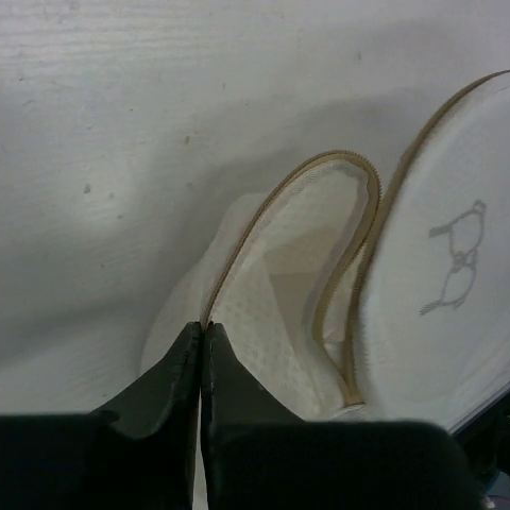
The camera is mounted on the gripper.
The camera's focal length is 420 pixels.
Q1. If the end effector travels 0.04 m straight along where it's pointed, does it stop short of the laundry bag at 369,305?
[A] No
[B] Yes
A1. [A]

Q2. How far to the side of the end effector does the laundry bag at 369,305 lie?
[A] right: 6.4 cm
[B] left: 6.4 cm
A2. [A]

